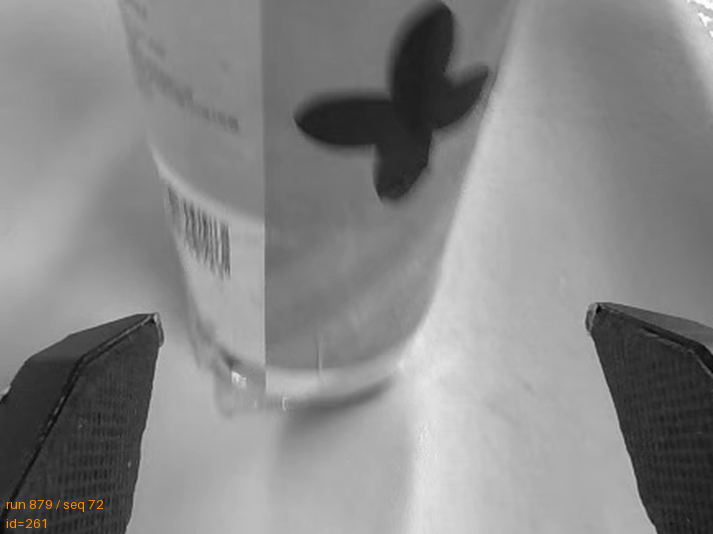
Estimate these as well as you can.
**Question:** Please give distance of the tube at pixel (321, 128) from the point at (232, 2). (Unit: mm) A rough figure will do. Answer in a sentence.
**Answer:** From the tube at pixel (321, 128) to the point at (232, 2) it is 19mm.

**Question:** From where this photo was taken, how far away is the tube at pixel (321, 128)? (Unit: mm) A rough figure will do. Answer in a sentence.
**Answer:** In this image, the depth of the tube at pixel (321, 128) is roughly 85mm.

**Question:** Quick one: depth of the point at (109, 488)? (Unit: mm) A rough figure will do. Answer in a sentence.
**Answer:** The camera sees the point at (109, 488) at a depth of 77mm.

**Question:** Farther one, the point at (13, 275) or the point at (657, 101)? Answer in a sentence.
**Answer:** Between the point at (13, 275) and the point at (657, 101), the object deeper in the scene is the point at (657, 101).

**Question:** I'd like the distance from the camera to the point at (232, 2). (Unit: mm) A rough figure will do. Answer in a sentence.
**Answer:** The camera sees the point at (232, 2) at a depth of 74mm.

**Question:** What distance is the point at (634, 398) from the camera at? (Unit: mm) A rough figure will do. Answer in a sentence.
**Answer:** The estimated depth of the point at (634, 398) from the camera is 89mm.

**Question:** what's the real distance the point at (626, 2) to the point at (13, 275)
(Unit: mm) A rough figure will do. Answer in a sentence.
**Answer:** Taking depth into account, the point at (626, 2) and the point at (13, 275) are 264mm apart.

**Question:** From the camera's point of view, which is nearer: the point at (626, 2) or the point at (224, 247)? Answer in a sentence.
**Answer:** For the point at (626, 2) versus the point at (224, 247), closer to the camera is the point at (224, 247).

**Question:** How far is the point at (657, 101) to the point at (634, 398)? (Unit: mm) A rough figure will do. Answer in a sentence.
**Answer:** The 3D distance between the point at (657, 101) and the point at (634, 398) comes to 177mm.

